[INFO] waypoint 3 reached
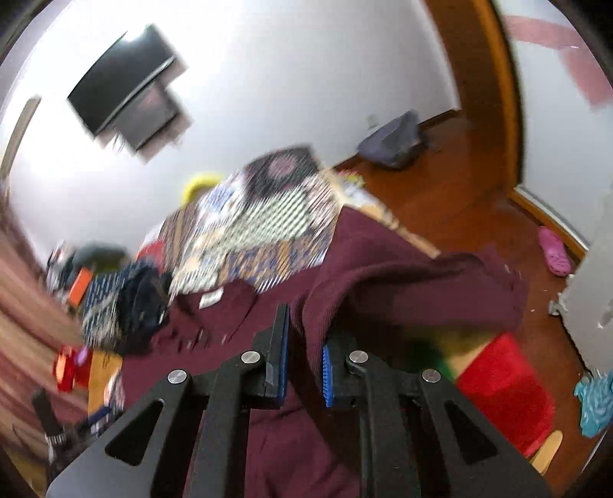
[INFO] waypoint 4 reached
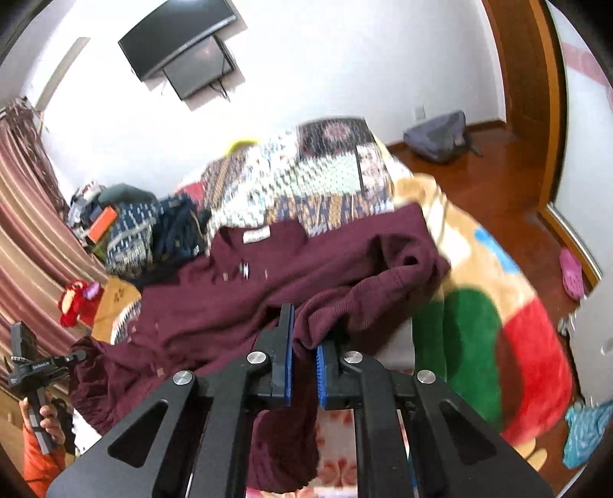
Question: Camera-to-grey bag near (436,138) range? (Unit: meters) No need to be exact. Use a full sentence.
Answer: The camera is separated from the grey bag near (436,138) by 1.1m.

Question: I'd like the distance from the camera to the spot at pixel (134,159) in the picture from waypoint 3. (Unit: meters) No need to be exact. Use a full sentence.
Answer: Looking through the camera, the spot at pixel (134,159) in the picture from waypoint 3 is about 1.2m away.

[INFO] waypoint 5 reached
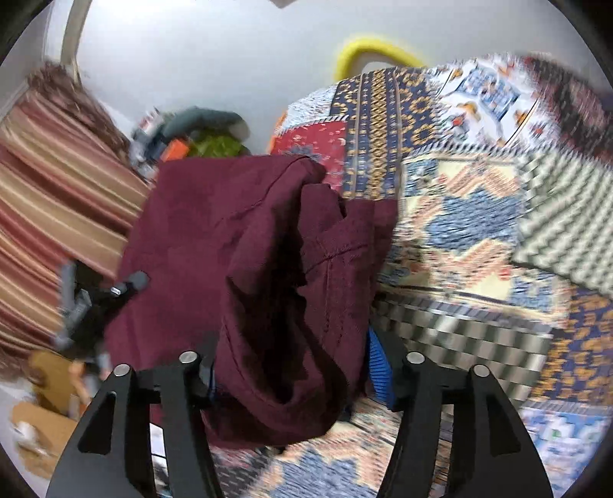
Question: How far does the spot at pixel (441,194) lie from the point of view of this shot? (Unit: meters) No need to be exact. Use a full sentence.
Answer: The distance between the camera and the spot at pixel (441,194) comes out to 0.2m.

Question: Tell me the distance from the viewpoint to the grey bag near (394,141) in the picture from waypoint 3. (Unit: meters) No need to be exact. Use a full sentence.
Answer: The photo places the grey bag near (394,141) in the picture from waypoint 3 at a depth of 1.2m.

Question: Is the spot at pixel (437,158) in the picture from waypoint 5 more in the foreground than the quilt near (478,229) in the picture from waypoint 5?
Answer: no

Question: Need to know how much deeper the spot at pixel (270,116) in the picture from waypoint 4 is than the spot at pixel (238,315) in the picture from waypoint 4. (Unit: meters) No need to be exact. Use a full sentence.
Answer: Behind the spot at pixel (238,315) in the picture from waypoint 4, at a greater camera distance, sits the spot at pixel (270,116) in the picture from waypoint 4, by 1.0m.

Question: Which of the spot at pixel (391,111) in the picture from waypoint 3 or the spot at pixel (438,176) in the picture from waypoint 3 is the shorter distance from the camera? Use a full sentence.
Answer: Between the spot at pixel (391,111) in the picture from waypoint 3 and the spot at pixel (438,176) in the picture from waypoint 3, the one that comes first in depth is the spot at pixel (438,176) in the picture from waypoint 3.

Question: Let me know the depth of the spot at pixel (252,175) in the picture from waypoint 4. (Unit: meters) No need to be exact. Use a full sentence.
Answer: The estimated depth of the spot at pixel (252,175) in the picture from waypoint 4 from the camera is 0.7m.

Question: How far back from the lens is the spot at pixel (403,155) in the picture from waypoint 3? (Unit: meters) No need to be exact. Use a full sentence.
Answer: The estimated depth of the spot at pixel (403,155) in the picture from waypoint 3 from the camera is 1.2m.

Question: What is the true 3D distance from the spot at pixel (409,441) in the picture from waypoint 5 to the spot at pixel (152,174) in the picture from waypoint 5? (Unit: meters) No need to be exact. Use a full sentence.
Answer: The real-world distance between the spot at pixel (409,441) in the picture from waypoint 5 and the spot at pixel (152,174) in the picture from waypoint 5 is approximately 1.8m.

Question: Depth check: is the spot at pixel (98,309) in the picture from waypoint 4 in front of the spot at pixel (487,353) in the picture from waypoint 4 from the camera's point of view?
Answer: no

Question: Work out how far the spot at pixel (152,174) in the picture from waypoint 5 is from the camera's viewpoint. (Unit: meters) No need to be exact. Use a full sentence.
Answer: The spot at pixel (152,174) in the picture from waypoint 5 is at a depth of 1.4m.

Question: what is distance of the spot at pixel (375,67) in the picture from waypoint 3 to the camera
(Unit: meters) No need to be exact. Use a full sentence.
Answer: The distance between the lens and the spot at pixel (375,67) in the picture from waypoint 3 is 1.2m.

